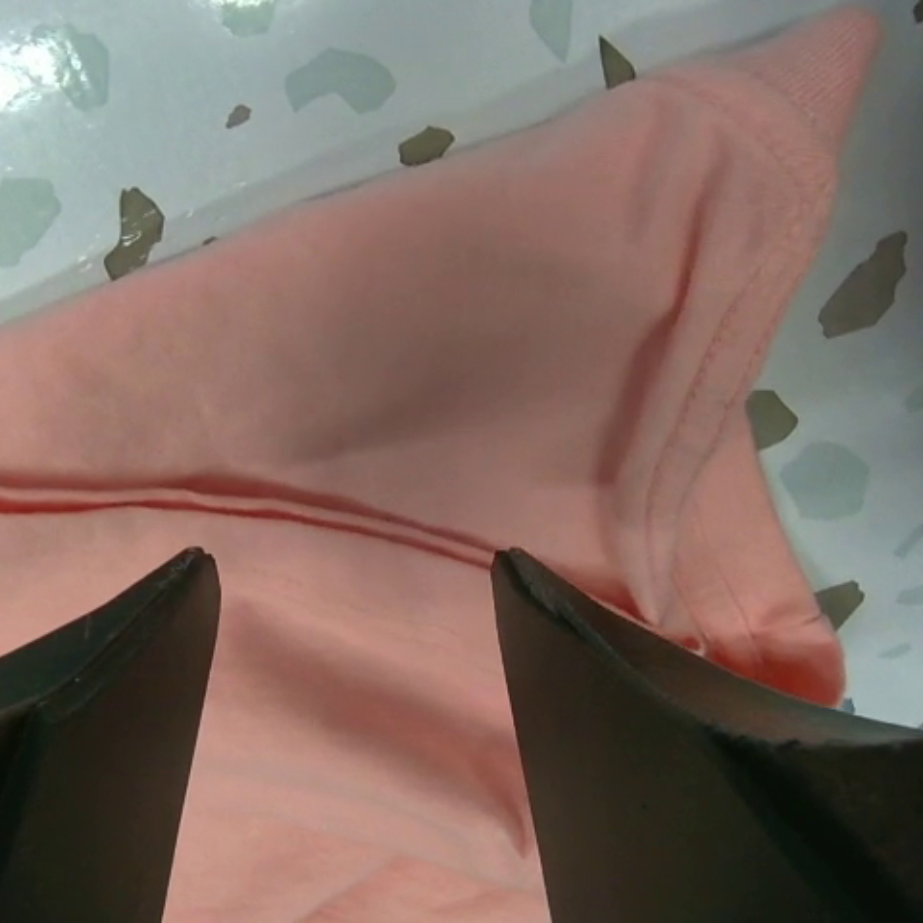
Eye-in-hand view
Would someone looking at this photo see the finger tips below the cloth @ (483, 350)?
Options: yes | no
yes
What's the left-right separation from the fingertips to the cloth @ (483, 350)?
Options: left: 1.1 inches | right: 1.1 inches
right: 1.1 inches
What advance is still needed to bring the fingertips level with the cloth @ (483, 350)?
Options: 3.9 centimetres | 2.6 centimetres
3.9 centimetres
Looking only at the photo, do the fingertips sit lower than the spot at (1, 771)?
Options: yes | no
no
